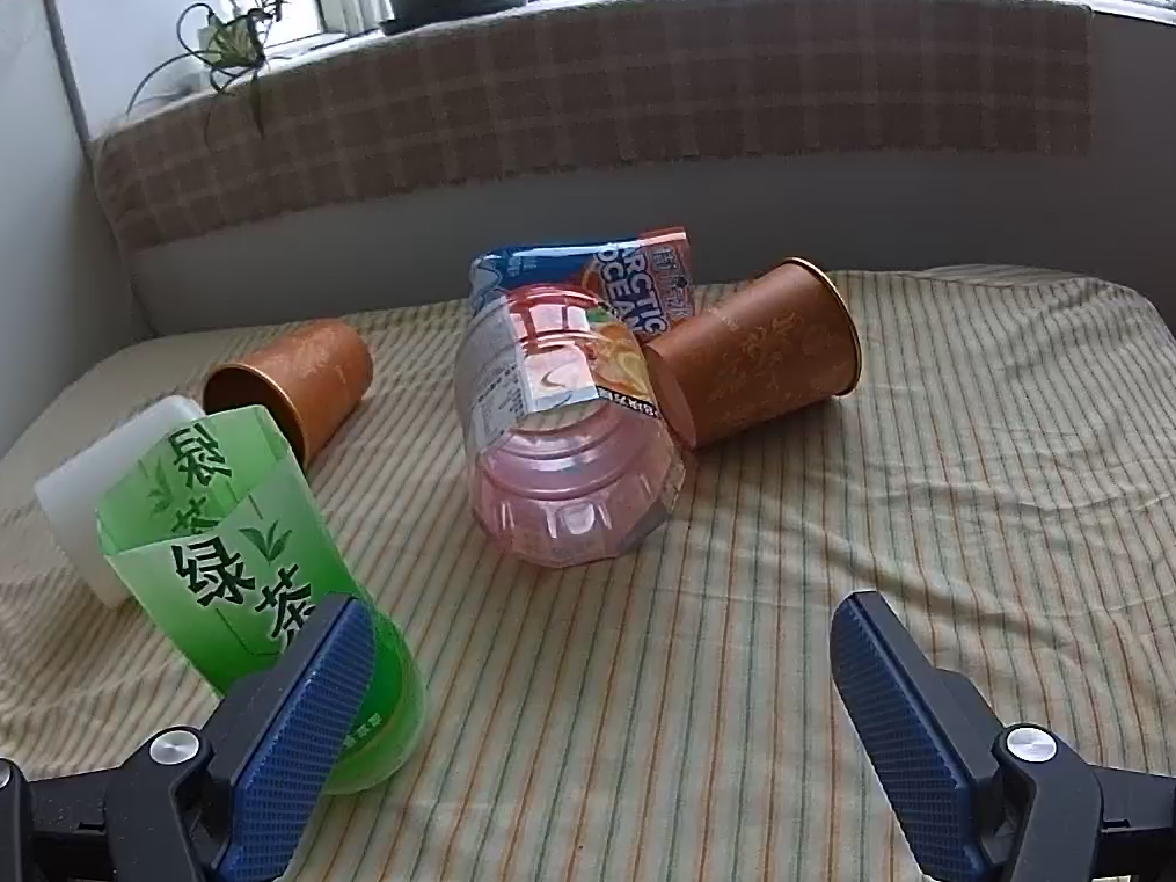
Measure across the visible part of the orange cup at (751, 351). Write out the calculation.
True size ≈ 5.7 cm
Edge pixels: (730, 295), (776, 416)
Size in the image = √((776 − 730)² + (416 − 295)²) = 129 px
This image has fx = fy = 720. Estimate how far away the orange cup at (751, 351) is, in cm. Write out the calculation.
Depth = focal length × true size / size in the image = 720 × 5.7 / 129 = 31.8 cm
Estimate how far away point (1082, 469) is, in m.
0.264
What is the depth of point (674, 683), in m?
0.224
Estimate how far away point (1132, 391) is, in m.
0.299
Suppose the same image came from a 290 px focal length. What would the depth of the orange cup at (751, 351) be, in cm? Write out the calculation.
Depth = focal length × true size / size in the image = 290 × 5.7 / 129 = 12.8 cm
